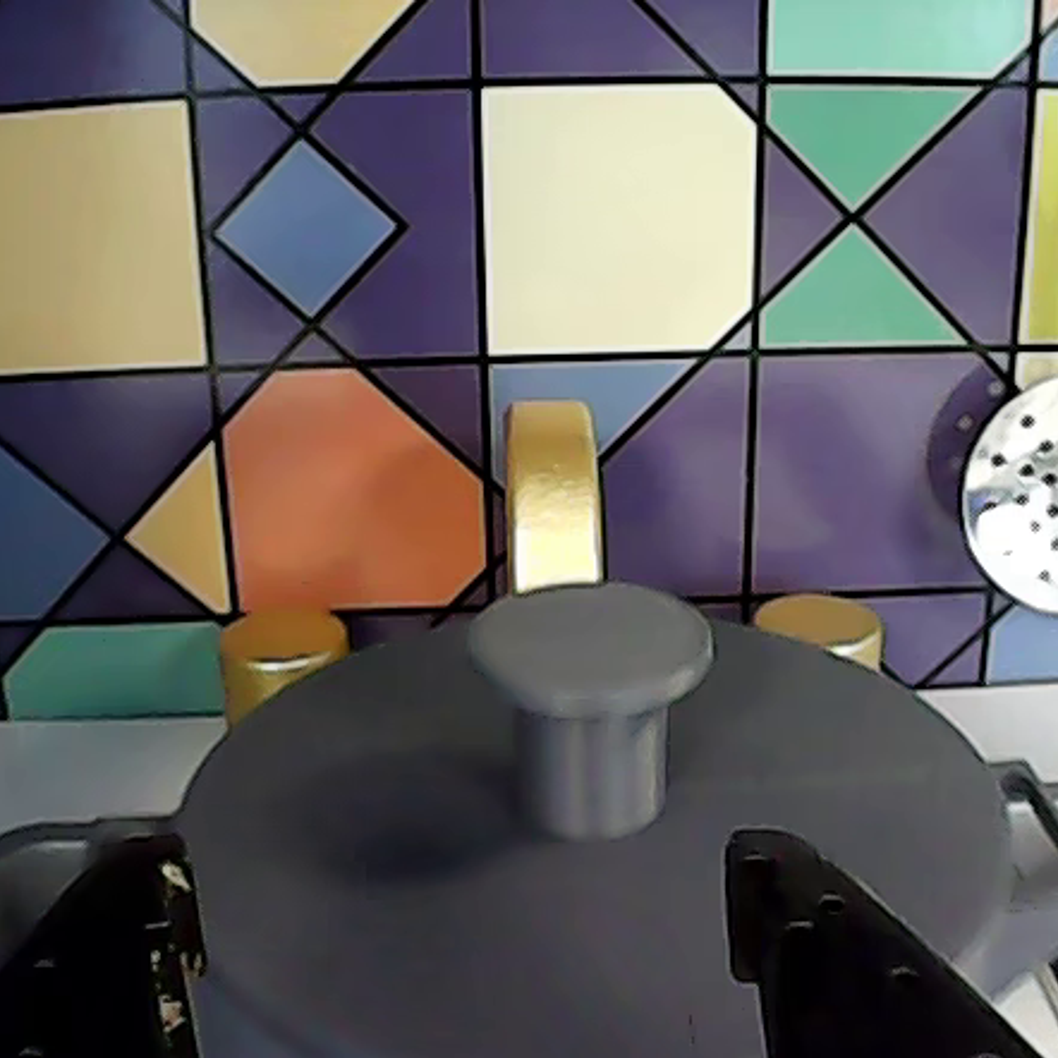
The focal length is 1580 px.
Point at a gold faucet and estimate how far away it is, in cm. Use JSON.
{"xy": [551, 494], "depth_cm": 25.8}
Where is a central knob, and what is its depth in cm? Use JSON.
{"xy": [594, 695], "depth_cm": 15.2}
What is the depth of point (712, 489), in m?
0.327
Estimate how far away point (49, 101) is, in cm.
28.8
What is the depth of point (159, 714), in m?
0.347
